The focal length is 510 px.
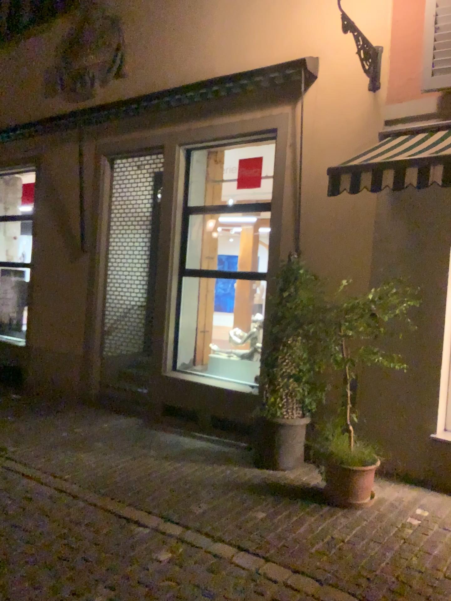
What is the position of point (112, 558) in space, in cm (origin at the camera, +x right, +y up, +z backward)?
(-72, -171, -327)

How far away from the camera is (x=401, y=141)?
4250 mm

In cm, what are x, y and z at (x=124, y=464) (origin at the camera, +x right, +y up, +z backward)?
(-97, -165, -489)

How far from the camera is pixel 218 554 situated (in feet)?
11.1

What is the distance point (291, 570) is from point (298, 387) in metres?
1.39

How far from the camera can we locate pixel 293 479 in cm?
433

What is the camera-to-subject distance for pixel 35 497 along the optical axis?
4.16 m

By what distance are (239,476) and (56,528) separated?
1.65 m

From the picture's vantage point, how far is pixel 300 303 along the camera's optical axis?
4.43 meters

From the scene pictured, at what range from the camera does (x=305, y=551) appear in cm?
344

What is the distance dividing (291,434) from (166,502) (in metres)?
1.16

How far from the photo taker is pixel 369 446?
432 cm

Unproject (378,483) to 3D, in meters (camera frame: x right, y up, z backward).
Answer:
(1.44, -1.78, -4.76)

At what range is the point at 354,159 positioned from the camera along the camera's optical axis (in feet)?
13.3

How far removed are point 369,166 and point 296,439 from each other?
7.45 ft

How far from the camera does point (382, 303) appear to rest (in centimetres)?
393
